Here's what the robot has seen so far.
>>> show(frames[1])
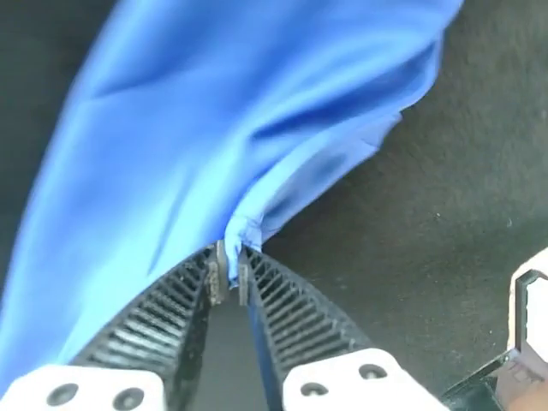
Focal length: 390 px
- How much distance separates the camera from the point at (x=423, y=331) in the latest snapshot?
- 25.2 centimetres.
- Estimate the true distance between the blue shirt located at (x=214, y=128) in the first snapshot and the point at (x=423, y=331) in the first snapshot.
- 18.6 centimetres.
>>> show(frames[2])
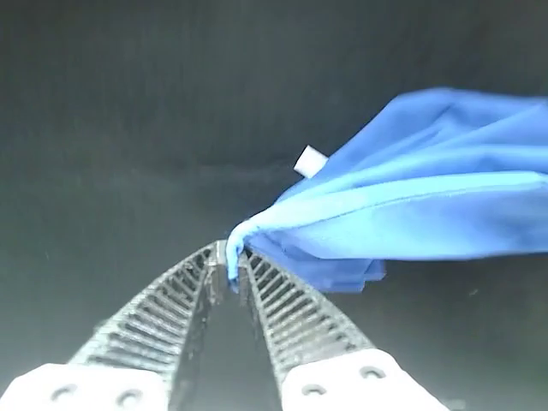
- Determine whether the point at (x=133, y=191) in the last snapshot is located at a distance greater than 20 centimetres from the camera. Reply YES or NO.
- YES.
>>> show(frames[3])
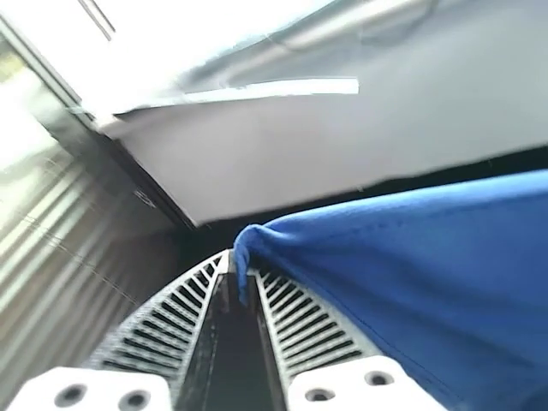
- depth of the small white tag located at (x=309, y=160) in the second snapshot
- 29.3 centimetres.
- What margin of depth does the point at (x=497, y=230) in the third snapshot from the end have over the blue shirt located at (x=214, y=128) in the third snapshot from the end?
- 5.5 centimetres.
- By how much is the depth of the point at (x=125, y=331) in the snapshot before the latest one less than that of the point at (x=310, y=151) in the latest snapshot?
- 48.7 centimetres.
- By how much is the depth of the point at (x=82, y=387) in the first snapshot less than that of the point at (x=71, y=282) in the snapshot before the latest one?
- 25.0 centimetres.
